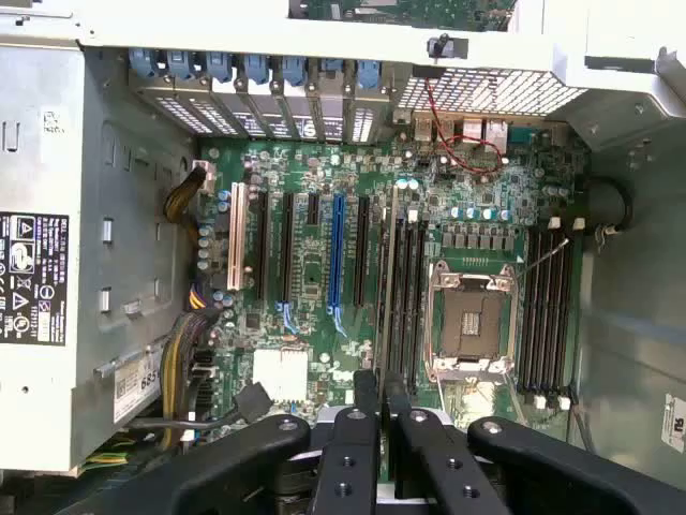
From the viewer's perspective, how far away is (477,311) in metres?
0.354

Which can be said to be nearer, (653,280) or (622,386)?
(653,280)

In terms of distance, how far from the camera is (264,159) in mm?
346

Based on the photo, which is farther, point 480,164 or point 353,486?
point 480,164

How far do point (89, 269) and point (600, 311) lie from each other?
35.7 centimetres

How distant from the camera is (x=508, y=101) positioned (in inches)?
11.19

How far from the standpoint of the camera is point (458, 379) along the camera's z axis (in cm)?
35.0

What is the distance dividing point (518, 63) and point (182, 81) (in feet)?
0.582

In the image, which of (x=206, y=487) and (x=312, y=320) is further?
(x=312, y=320)

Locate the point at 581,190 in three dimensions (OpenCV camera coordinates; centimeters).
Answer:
(20.1, -6.0, 35.1)

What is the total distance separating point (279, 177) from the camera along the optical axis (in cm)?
34.7

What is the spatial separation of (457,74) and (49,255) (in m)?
0.238

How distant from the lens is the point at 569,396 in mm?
352

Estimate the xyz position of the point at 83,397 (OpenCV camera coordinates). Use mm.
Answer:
(-134, 70, 217)

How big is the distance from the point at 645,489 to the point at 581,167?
33.3 cm

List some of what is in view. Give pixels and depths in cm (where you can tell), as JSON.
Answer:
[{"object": "ram", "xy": [386, 269]}, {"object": "processor socket", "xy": [468, 322], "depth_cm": 35.4}, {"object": "blue socket", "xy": [338, 259], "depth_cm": 34.2}]

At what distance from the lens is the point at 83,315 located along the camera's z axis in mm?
211

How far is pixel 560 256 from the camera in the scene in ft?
1.150
